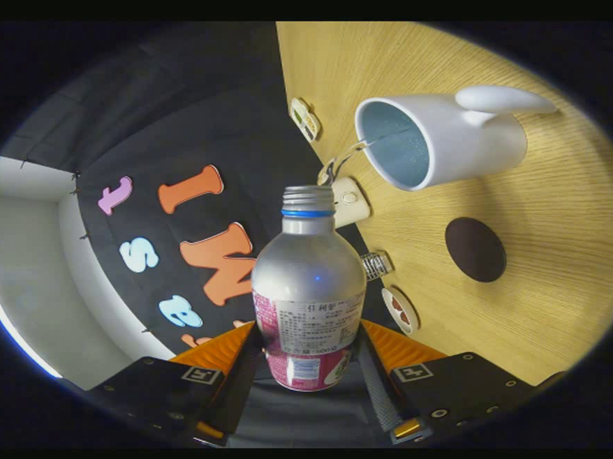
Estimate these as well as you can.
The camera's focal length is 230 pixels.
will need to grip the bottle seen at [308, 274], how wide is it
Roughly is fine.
roughly 6 centimetres

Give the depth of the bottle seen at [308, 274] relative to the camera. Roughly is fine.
roughly 10 centimetres

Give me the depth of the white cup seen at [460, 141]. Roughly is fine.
roughly 9 centimetres

